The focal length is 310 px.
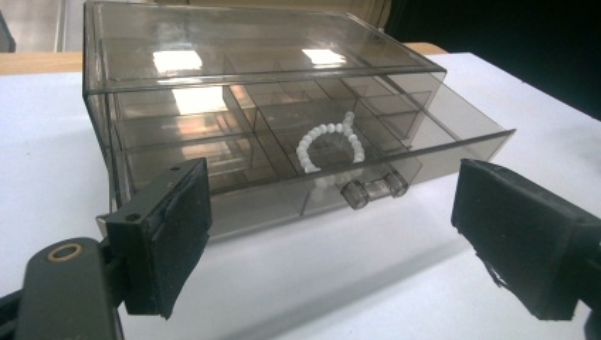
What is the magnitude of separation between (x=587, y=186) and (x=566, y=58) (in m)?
0.884

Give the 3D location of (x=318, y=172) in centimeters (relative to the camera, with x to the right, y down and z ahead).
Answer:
(0.8, 0.1, 13.3)

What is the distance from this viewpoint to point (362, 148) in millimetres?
193

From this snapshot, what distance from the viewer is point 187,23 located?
217 mm

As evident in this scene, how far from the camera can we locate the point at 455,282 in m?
0.215

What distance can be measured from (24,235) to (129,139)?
10.2 cm

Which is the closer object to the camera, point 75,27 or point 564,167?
point 564,167

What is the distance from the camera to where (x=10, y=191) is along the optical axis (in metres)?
0.208

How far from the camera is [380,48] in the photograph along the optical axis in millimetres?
248

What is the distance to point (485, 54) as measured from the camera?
1174mm

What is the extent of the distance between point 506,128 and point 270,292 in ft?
1.325

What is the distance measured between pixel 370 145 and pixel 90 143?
0.230m

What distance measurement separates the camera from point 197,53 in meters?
0.182

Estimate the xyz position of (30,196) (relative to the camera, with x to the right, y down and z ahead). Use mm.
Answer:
(-185, 18, 208)

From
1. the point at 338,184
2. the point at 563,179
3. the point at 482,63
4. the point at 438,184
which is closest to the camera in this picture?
the point at 338,184

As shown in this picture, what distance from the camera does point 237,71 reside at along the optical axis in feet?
0.562

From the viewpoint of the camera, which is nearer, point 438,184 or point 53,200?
point 53,200

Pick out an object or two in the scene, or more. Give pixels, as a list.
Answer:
- smoky clear plastic organiser box [241,64]
- clear knob [370,190]
- white bead bracelet [326,143]
